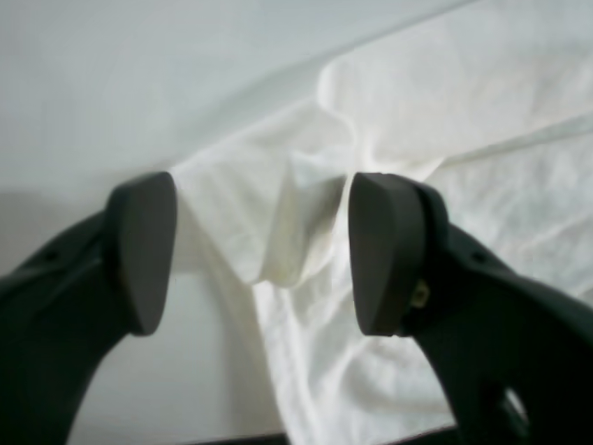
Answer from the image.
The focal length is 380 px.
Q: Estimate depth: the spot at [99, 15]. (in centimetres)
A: I'd estimate 15.3cm.
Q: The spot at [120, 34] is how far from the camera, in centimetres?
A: About 15.5cm.
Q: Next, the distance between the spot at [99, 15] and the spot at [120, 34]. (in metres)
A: I get 0.011m.
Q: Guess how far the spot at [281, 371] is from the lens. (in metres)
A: Looks like 0.204m.
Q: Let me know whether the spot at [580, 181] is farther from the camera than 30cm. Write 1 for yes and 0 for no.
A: 0
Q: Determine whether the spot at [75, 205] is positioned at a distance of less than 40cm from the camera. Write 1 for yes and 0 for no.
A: 1
